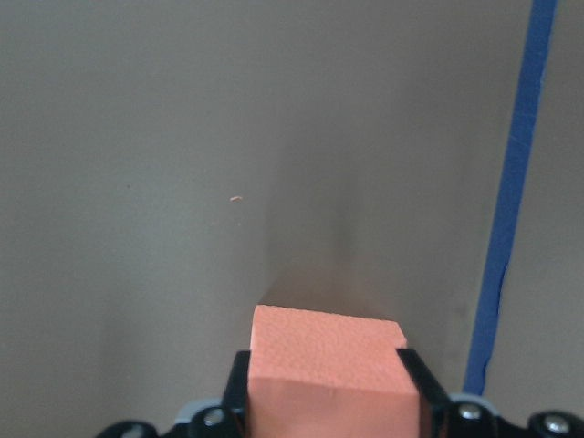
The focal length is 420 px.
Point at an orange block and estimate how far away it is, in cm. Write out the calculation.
Pixel: (327, 376)
Edge pixels: (249, 371), (406, 371)
Size in pixels = 406 - 249 = 157 px
Physical size ≈ 5.0 cm
Distance = focal length * physical size / size in pixels = 420 * 5.0 / 157 = 13.4 cm
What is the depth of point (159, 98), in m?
0.172
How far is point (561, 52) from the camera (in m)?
0.168
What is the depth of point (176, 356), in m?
0.183
